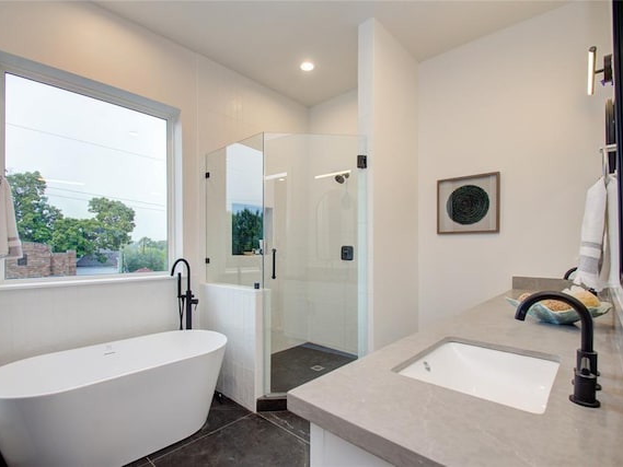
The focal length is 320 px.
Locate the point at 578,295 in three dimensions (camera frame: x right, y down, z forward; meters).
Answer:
(1.33, 0.31, 1.61)

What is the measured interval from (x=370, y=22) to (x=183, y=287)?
8.87 feet

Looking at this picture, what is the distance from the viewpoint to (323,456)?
29.0 inches

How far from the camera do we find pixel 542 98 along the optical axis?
99.4 inches

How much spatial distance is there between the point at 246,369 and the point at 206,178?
5.66ft

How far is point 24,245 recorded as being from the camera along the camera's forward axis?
2117 millimetres

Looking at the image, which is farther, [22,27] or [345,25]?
[345,25]

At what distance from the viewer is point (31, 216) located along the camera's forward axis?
2.14m

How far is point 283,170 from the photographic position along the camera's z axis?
3012 millimetres

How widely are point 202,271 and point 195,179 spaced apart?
2.80ft

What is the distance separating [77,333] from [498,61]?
12.9 feet

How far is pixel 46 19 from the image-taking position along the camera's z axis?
6.86 feet

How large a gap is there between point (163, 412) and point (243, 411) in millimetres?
666

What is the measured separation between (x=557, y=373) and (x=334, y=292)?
89.1 inches

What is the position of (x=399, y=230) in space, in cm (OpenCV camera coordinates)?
(78, -3, 285)

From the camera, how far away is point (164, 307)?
8.82 ft

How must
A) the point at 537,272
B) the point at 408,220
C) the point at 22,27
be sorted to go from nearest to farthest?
the point at 22,27
the point at 537,272
the point at 408,220

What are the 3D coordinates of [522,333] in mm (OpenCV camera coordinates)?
(889, 420, 1360)

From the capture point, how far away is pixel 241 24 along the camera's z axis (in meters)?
2.57

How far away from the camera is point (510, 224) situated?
2.66m

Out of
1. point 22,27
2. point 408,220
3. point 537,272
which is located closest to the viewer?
point 22,27

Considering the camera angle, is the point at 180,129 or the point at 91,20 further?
the point at 180,129
